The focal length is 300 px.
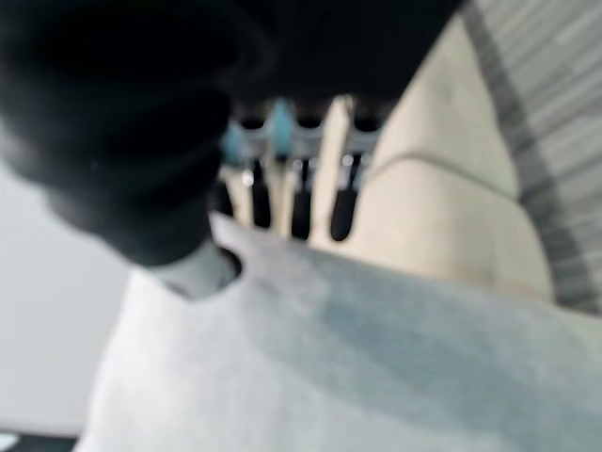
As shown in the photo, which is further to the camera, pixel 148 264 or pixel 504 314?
pixel 504 314

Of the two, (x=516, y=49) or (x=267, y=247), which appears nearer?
(x=267, y=247)

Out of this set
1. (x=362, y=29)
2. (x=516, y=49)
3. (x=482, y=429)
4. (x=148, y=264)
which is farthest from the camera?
(x=516, y=49)

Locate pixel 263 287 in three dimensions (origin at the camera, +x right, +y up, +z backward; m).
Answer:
(-0.009, -0.019, -0.119)

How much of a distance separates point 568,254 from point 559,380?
19.41 inches

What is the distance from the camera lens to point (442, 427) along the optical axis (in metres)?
0.104

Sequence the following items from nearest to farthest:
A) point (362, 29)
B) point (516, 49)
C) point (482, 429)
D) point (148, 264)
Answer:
point (362, 29) < point (148, 264) < point (482, 429) < point (516, 49)

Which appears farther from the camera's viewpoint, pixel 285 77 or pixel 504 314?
pixel 504 314

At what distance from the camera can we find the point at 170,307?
0.118m

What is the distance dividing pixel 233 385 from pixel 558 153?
0.657 meters

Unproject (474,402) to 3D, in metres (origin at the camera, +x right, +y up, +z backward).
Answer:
(0.069, -0.060, -0.110)

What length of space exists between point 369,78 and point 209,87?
39 millimetres

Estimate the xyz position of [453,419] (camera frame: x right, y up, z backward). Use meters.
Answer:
(0.059, -0.064, -0.106)

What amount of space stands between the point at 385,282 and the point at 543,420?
0.076 meters

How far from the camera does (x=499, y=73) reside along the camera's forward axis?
629 mm

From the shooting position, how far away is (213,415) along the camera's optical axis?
103mm

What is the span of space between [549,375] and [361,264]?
86 mm

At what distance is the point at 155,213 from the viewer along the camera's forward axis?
2.75 inches

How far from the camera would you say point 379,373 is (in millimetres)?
110

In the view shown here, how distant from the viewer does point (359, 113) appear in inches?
3.85

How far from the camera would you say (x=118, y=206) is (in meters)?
0.066

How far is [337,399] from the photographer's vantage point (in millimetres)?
104

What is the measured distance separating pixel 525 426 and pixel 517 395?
1.1 cm
